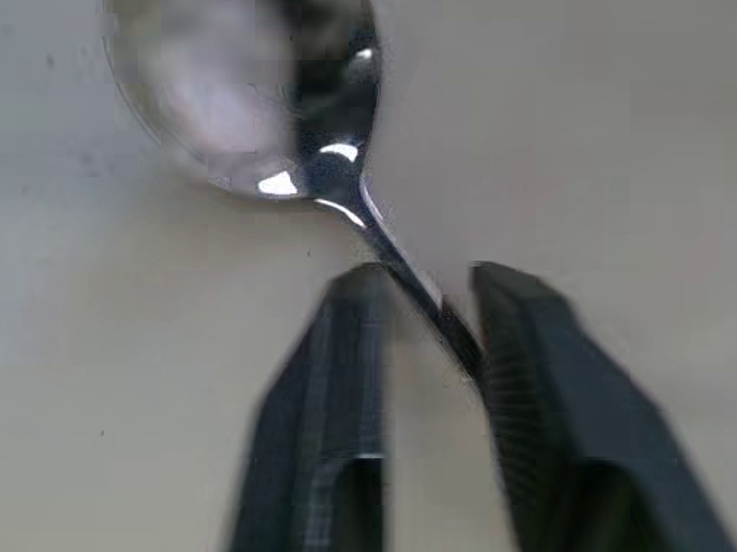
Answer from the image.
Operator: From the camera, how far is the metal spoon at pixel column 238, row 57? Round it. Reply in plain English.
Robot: From where the picture was taken, the metal spoon at pixel column 238, row 57 is about 4 in away.
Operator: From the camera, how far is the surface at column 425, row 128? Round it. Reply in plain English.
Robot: From where the picture was taken, the surface at column 425, row 128 is about 4 in away.
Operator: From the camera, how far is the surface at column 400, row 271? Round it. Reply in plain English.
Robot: From where the picture was taken, the surface at column 400, row 271 is about 4 in away.
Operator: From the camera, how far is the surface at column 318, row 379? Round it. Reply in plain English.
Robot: From where the picture was taken, the surface at column 318, row 379 is about 3 in away.
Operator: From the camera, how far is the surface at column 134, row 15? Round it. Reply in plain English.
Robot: From where the picture was taken, the surface at column 134, row 15 is about 4 in away.
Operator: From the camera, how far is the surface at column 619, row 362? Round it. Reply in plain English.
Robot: From where the picture was taken, the surface at column 619, row 362 is about 4 in away.
